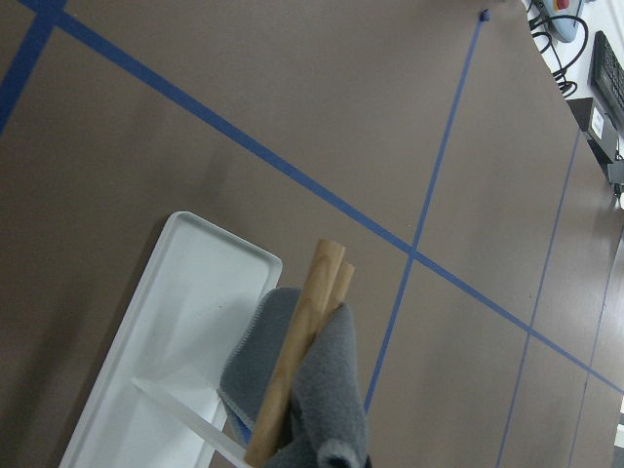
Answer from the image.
1. From this vantage point, how far off is the point at [437, 81]? Measure in millimetres. Tell me briefly.
Roughly 529 millimeters.
2. From this vantage point, how far off is the point at [618, 365]? Measure in millimetres. Tell me briefly.
Roughly 1243 millimeters.
3. From this vantage point, how far off is the point at [481, 417]? Measure in millimetres. Tell me briefly.
Roughly 686 millimeters.
4. From this vantage point, how far off is the point at [72, 254]? Measure in millimetres. Tell me briefly.
Roughly 279 millimeters.
5. From this vantage point, how far off is the point at [246, 83]? Measure in millimetres. Tell me briefly.
Roughly 354 millimeters.
6. From this vantage point, how far off is the point at [153, 112]? Measure in millimetres. Tell me briefly.
Roughly 306 millimeters.
7. I want to know how far the point at [167, 307] is from the camera. Measure in millimetres. Tell me briefly.
Looks like 325 millimeters.
8. how far is the point at [153, 112] from the point at [246, 83] in real life
Measure in millimetres. Tell me briefly.
Around 81 millimeters.
